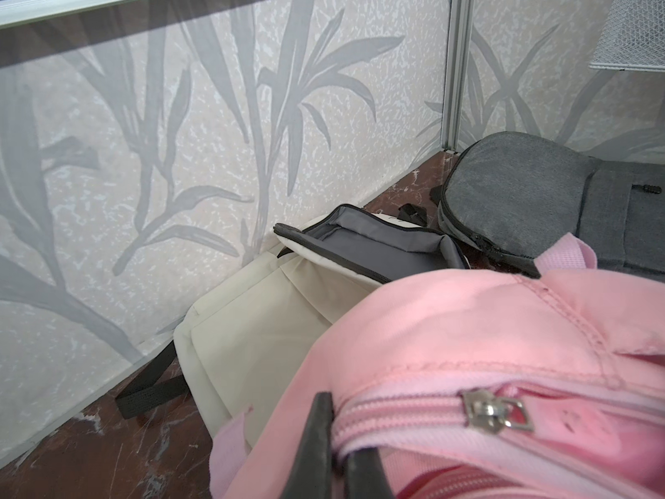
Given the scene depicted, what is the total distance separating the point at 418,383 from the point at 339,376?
0.084ft

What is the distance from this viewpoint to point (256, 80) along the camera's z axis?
402 millimetres

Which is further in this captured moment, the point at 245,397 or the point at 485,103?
the point at 485,103

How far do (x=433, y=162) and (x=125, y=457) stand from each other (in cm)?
73.0

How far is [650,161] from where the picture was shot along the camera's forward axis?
0.477 m

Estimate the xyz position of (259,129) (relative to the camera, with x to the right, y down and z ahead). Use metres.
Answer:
(-0.112, -0.173, 0.435)

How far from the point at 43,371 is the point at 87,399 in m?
0.066

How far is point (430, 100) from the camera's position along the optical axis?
2.161 feet

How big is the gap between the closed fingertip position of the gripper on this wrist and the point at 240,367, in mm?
294

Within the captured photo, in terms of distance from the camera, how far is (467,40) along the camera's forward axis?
60.0 centimetres

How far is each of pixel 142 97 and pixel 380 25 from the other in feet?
1.324

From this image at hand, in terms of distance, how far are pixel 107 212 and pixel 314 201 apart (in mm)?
320

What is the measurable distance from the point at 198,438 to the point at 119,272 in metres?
0.231

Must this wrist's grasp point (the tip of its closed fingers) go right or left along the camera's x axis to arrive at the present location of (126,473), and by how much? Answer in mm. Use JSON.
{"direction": "left", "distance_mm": 240}

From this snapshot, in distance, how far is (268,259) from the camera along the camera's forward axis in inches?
19.55

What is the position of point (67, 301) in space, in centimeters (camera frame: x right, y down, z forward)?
(-33.8, 6.2, 36.5)

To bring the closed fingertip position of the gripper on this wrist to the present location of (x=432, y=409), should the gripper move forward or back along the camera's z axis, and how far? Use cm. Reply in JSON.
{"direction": "back", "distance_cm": 2.5}

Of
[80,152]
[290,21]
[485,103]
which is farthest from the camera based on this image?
[485,103]

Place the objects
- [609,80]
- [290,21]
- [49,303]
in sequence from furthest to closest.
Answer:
[609,80] → [290,21] → [49,303]

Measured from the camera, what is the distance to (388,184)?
63.5cm

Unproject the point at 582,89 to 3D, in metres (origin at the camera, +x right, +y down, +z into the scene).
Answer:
(0.462, -0.276, 0.500)

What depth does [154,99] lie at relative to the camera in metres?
0.338

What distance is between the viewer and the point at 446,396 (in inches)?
2.91

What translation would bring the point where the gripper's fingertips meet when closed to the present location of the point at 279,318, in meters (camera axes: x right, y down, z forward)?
(-0.077, 0.042, 0.302)

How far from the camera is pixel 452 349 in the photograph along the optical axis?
3.21 inches

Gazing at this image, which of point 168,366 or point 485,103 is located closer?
point 168,366

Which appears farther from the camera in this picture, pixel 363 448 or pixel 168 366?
pixel 168 366
